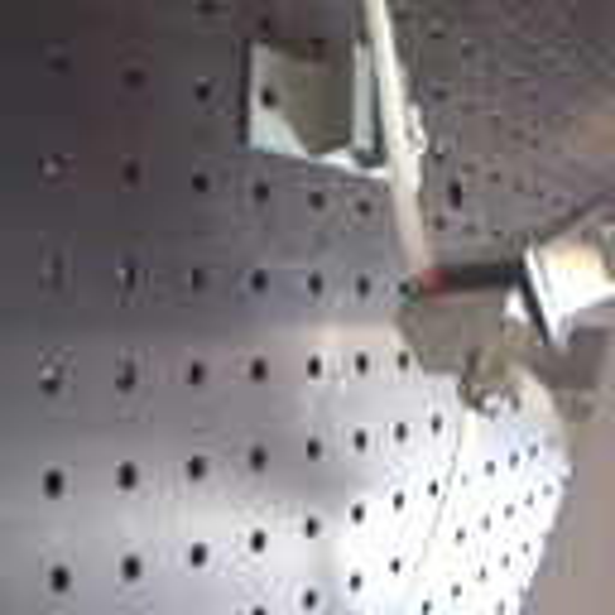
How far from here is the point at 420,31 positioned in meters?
0.228

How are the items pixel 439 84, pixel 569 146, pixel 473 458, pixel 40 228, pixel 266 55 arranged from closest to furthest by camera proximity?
pixel 40 228 → pixel 266 55 → pixel 439 84 → pixel 473 458 → pixel 569 146

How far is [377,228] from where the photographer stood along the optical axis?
21.3 centimetres

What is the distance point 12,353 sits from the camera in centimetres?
13.1

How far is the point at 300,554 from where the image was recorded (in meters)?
0.194

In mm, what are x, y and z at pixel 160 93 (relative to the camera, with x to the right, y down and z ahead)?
(-50, -54, 156)

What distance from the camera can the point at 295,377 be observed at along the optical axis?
19.0cm

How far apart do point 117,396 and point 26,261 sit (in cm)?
4.3

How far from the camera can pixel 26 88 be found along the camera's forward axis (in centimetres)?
13.1

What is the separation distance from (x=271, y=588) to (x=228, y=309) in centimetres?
8.4

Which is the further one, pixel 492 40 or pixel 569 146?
pixel 569 146

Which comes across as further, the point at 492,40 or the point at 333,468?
the point at 492,40

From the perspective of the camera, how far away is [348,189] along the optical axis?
0.666ft

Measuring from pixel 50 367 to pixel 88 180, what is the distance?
0.045 meters

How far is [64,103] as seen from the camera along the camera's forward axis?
13.8cm

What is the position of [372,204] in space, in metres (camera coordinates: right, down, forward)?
(0.025, -0.034, 0.211)

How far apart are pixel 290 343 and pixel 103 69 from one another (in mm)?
99

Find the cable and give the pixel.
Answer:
(396, 146)
